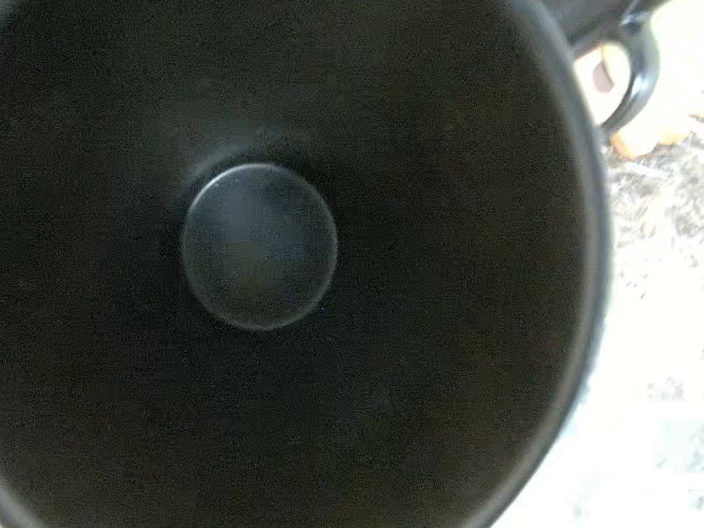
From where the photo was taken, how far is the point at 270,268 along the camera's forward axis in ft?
0.44

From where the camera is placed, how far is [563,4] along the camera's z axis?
7.33 inches

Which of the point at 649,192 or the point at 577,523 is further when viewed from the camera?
the point at 649,192

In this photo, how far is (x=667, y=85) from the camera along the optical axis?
0.28 m

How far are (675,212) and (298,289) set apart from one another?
0.31m

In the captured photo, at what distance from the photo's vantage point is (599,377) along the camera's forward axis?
0.28 meters

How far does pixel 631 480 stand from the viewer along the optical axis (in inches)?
11.12

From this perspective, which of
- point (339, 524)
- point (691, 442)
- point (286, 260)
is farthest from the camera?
point (691, 442)

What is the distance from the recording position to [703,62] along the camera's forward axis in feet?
0.83

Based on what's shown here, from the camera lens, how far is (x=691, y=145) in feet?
1.07

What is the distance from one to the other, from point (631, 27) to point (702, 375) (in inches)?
9.85

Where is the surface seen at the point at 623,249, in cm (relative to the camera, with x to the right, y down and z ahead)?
(18.8, -0.9, 29.6)

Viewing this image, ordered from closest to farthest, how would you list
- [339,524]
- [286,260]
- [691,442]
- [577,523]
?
[339,524], [286,260], [577,523], [691,442]

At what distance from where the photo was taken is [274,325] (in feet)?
0.45

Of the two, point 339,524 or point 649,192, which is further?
point 649,192

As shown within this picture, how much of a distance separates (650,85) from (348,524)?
22.0 cm

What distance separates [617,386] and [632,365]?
19 mm

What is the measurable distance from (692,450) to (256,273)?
346 millimetres

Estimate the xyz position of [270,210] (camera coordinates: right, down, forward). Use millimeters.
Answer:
(-30, -18, 133)

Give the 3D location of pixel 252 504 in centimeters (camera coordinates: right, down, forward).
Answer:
(-1.7, 3.9, 6.1)

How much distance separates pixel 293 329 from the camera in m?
0.13

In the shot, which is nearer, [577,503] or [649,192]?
[577,503]

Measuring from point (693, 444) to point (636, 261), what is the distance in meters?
0.13
